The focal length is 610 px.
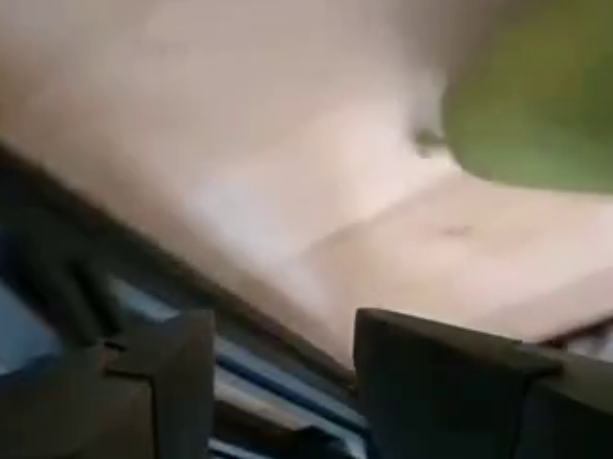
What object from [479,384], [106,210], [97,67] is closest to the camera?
[479,384]

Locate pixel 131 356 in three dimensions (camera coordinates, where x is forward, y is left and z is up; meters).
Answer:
(0.079, 0.023, -0.017)

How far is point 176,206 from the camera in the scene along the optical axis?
0.18 m

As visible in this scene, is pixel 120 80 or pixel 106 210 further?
pixel 106 210

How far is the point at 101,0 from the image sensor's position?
0.391 feet

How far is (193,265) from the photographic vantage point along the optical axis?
0.667 ft

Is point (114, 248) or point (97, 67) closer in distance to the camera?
point (97, 67)

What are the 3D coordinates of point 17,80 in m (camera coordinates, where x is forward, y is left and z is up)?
(0.129, 0.064, 0.033)

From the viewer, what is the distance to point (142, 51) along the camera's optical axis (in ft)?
0.43

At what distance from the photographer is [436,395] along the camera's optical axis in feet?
0.24

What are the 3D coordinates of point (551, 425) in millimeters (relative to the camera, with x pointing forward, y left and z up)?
(67, -25, -21)

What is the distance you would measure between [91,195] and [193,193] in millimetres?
29

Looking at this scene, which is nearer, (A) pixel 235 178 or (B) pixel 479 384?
(B) pixel 479 384

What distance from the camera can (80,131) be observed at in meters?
0.15

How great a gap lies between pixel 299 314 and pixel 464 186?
0.278 feet

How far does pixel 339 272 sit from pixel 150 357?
15.5 centimetres

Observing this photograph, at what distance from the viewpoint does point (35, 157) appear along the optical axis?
0.486 ft

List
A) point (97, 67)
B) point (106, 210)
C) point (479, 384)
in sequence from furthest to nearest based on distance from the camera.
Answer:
point (106, 210) → point (97, 67) → point (479, 384)

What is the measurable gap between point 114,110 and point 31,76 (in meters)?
0.02

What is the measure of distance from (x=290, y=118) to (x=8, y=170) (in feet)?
0.24

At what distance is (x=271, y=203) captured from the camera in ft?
0.62

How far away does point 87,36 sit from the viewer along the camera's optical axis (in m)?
0.12
